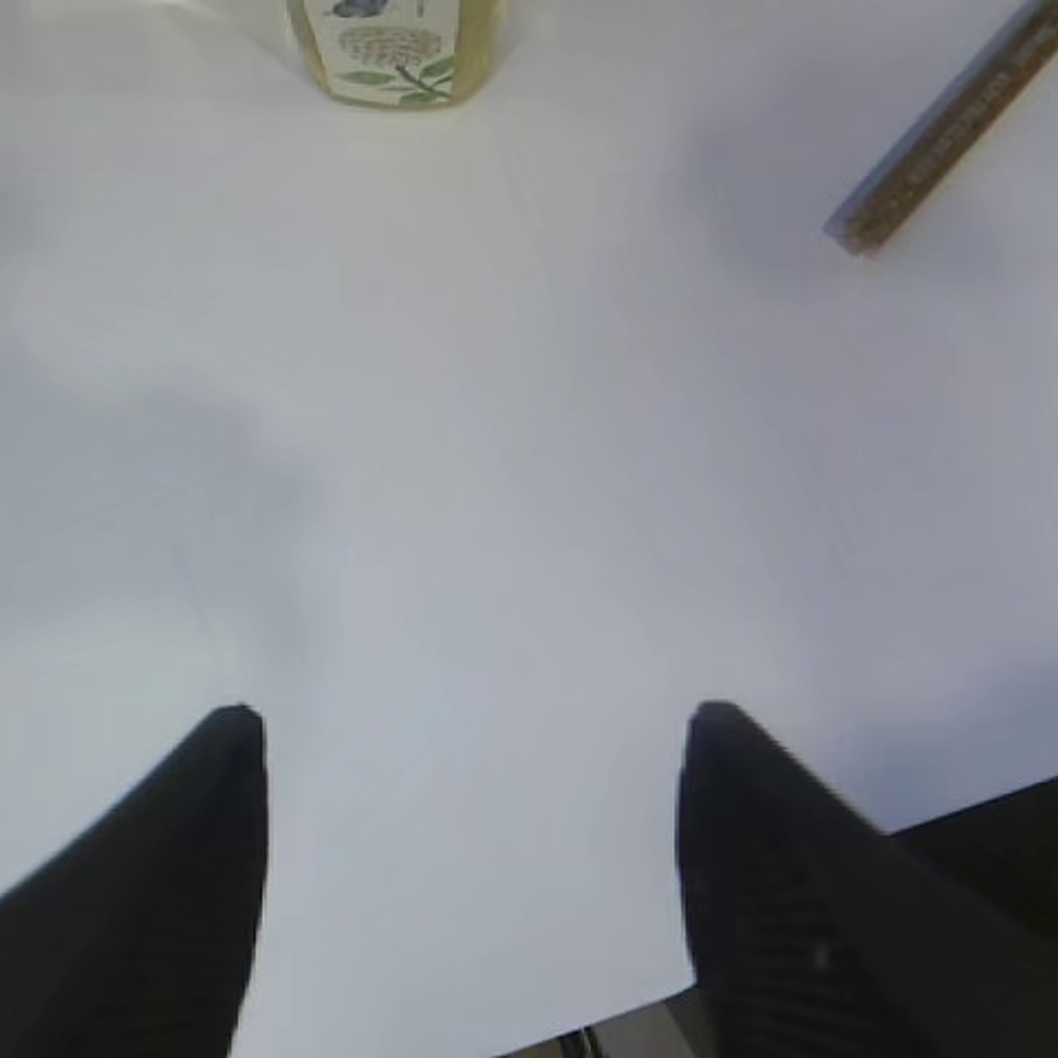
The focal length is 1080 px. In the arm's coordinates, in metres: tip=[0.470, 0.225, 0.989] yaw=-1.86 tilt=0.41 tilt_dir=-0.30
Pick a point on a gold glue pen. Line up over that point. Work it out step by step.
Gold glue pen: pixel (962, 122)
Spot straight below the gripper: (461, 625)
Error right in the picture ≈ 0.152 m
Error up in the picture ≈ 0.155 m
Picture right, in the arm's axes = (cos(yaw), sin(yaw)) = (cos(-1.86), sin(-1.86)) = (-0.285, -0.958)
Picture up, in the arm's axes = (-sin(yaw), cos(yaw)) = (0.958, -0.285)
Move = error right × picture right + error up × picture up = 0.152 × (-0.285, -0.958) + 0.155 × (0.958, -0.285) = (0.105, -0.190) m
Target = tip + move = (0.470, 0.225) + (0.105, -0.190) = (0.575, 0.035) m
Length of the move = √(0.105² + (-0.190)²) = 0.217 m
Lined up to begin with (within 0.02 m)? 0.217 ≥ 0.02, so no
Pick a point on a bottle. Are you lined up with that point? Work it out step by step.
Bottle: pixel (395, 45)
Spot straight below the gripper: (461, 625)
Error right in the picture ≈ -0.019 m
Error up in the picture ≈ 0.158 m
Picture right, in the arm's axes = (cos(yaw), sin(yaw)) = (cos(-1.86), sin(-1.86)) = (-0.285, -0.958)
Picture up, in the arm's axes = (-sin(yaw), cos(yaw)) = (0.958, -0.285)
Move = error right × picture right + error up × picture up = -0.019 × (-0.285, -0.958) + 0.158 × (0.958, -0.285) = (0.157, -0.027) m
Target = tip + move = (0.470, 0.225) + (0.157, -0.027) = (0.627, 0.198) m
Length of the move = √(0.157² + (-0.027)²) = 0.159 m
Lined up (within 0.02 m)? 0.159 ≥ 0.02, so no
